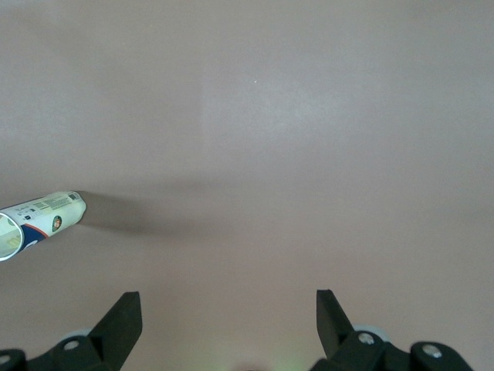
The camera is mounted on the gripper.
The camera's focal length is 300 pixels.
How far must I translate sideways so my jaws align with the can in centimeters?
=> Left by 31.6 cm
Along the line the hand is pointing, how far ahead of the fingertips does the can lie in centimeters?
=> 30.1 cm
